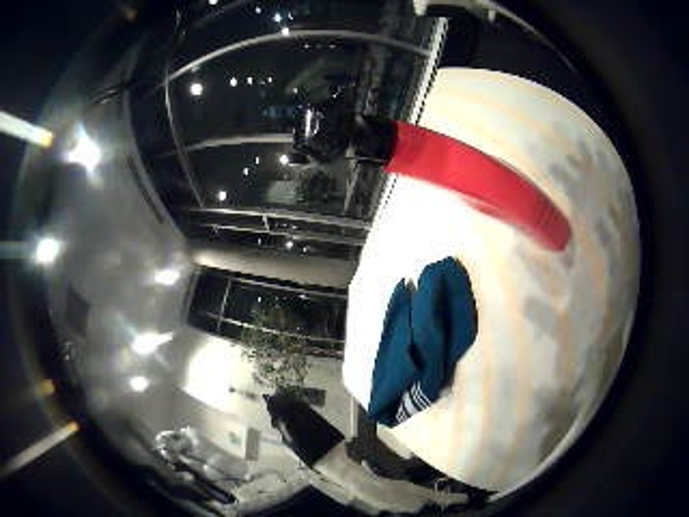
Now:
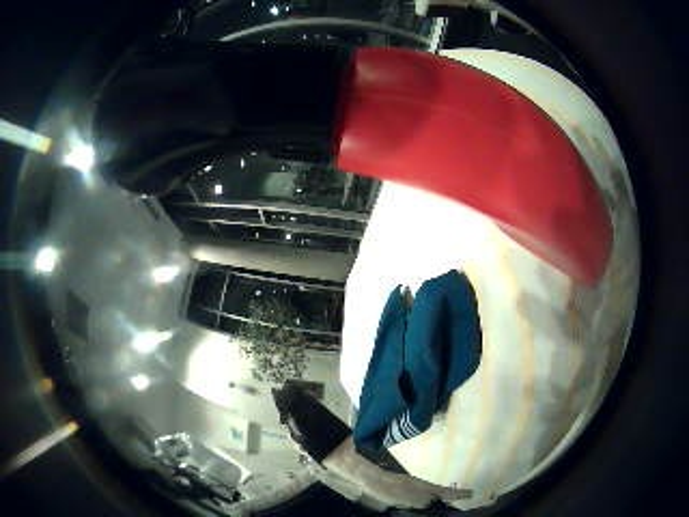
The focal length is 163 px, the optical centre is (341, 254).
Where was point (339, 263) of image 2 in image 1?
[340, 271]
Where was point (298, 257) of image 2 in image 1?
[299, 264]
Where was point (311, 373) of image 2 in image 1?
[312, 379]
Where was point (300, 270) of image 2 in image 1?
[301, 277]
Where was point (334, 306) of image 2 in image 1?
[335, 315]
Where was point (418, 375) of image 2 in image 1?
[426, 345]
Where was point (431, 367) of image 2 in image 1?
[437, 335]
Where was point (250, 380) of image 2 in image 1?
[251, 385]
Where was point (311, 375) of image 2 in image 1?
[312, 381]
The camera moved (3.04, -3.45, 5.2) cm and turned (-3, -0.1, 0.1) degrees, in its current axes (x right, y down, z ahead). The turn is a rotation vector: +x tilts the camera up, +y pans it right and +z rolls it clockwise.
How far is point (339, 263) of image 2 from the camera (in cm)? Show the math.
In image 1: (340, 271)
Lens distortion: small
Without the rotation = (340, 271) rotated by (3, 0.1, -0.1) degrees = (340, 262)
Disparity in x = 340 - 339 = 1 px, too small to triangulate
Estimated depth ≈ 308.8 cm
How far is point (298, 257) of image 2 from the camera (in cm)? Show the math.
In image 1: (299, 264)
Lens distortion: small
Without the rotation = (299, 264) rotated by (3, 0.1, -0.1) degrees = (299, 256)
Disparity in x = 299 - 298 = 1 px, too small to triangulate
Estimated depth ≈ 303.5 cm
